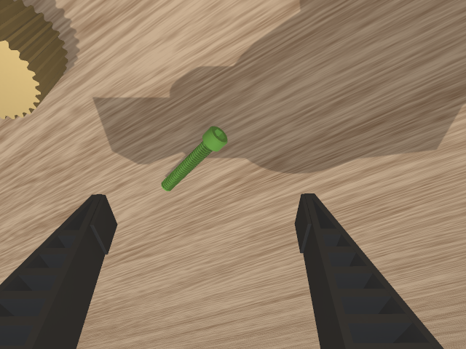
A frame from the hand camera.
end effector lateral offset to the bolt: Left: 4mm
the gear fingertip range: 73mm
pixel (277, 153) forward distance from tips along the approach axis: 31mm
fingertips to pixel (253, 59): 57mm
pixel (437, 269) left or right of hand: Right
